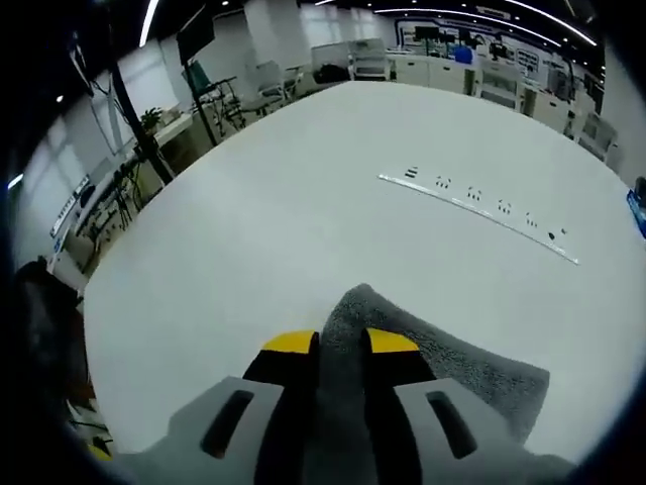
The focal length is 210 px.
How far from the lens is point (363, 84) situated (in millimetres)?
670

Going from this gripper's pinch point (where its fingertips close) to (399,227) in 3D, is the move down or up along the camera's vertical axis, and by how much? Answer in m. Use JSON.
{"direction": "up", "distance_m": 0.065}

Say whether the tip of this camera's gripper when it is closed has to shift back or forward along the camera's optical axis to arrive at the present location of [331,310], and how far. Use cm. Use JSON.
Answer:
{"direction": "forward", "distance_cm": 3.8}

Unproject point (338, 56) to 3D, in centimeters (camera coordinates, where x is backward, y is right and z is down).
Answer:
(-180.9, 5.7, -209.5)

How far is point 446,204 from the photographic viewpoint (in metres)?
0.216

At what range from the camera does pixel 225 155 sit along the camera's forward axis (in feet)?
1.377

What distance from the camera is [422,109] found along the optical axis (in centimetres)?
41.8

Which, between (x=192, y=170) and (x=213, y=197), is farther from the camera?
(x=192, y=170)

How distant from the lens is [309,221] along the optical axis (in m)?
0.233

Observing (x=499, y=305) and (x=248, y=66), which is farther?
(x=248, y=66)

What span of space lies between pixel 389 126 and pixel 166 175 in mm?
685

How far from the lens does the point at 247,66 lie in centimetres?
288.7

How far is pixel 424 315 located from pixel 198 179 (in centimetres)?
46.1

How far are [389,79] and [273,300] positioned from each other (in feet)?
8.641

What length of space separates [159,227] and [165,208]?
0.063 m

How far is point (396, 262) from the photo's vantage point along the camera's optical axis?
0.603 feet

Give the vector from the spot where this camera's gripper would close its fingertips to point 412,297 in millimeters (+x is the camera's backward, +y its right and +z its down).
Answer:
(-33, 52, -6)

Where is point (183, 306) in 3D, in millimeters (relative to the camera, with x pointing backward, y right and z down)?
(-188, -170, 79)

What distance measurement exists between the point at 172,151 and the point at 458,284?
352.5 centimetres

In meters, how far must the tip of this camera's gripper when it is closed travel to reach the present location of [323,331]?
0.037

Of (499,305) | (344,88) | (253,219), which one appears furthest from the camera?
(344,88)

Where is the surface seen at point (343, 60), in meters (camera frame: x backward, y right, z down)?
(-1.826, 0.114, -2.034)

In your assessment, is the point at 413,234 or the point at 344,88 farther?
the point at 344,88

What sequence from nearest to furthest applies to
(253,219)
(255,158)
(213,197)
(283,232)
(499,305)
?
(499,305)
(283,232)
(253,219)
(213,197)
(255,158)

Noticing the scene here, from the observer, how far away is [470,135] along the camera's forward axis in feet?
1.031

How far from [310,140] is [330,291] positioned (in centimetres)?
29.8

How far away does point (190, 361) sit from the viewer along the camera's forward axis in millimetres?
146
